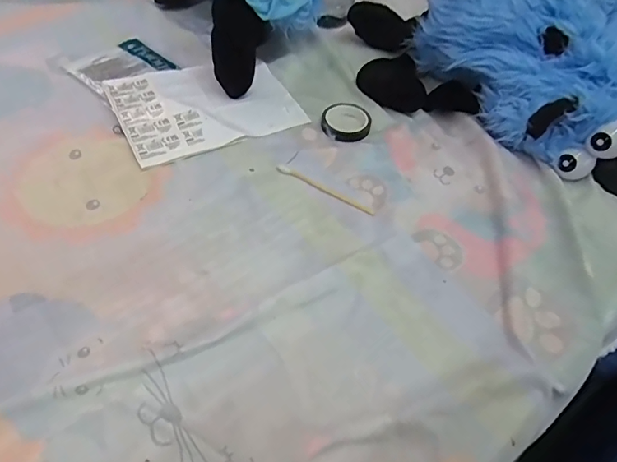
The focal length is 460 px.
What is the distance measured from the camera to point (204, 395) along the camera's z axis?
0.932 feet

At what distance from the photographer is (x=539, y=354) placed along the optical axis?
1.045ft

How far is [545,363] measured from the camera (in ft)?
1.03

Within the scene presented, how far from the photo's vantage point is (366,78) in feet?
1.58

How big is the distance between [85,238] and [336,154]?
0.726 feet

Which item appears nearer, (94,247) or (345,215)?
(94,247)

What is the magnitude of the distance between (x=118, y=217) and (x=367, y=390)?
0.23 meters

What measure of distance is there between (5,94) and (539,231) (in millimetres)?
514

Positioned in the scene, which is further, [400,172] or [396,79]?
[396,79]

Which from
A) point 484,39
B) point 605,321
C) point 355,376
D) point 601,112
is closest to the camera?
point 355,376

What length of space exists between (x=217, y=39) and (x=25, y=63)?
21.8 centimetres

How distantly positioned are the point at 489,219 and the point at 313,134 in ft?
0.59

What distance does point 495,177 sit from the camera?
1.366ft

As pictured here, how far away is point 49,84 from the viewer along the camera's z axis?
0.47m

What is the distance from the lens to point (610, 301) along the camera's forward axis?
35.0cm

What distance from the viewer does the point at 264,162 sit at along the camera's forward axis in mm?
412

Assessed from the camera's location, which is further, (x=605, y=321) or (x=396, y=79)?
(x=396, y=79)

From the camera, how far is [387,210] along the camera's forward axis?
0.39 metres

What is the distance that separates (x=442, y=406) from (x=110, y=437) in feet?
0.66

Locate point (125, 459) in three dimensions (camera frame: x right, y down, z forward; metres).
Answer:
(-0.104, 0.131, 0.262)

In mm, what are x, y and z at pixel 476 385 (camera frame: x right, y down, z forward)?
(111, 102, 303)

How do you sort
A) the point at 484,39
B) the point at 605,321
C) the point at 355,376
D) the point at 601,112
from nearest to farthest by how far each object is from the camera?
the point at 355,376
the point at 605,321
the point at 601,112
the point at 484,39

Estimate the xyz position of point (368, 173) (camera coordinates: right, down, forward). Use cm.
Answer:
(5.5, -5.2, 41.8)
